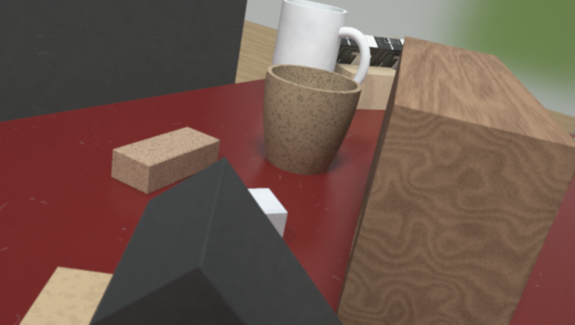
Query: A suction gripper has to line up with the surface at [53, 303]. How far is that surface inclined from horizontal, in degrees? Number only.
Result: 0
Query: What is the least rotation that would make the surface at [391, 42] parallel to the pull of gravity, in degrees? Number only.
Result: 55
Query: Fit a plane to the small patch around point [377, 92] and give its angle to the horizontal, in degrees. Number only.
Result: 90
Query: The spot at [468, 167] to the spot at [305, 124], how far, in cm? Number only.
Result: 19.6
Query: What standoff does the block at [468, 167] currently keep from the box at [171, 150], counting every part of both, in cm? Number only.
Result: 10.7
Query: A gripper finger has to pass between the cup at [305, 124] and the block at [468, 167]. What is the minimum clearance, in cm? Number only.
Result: 2.0
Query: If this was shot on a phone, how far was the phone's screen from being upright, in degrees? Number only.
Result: 22
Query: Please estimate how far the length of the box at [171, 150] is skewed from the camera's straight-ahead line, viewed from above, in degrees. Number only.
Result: 25
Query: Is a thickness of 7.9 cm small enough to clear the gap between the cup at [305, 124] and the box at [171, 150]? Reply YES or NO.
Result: NO
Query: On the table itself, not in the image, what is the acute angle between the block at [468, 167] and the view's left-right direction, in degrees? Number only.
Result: 77
